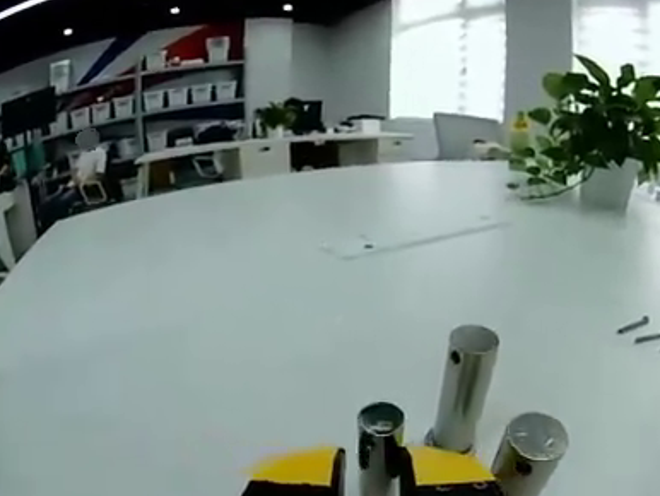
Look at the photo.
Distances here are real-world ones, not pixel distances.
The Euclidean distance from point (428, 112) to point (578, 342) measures 4.02 m.
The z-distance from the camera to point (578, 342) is 0.21 m.
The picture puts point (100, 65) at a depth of 4.09 m.
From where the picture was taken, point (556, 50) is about 2.09 m away.
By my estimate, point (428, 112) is 3.78 m from the camera.
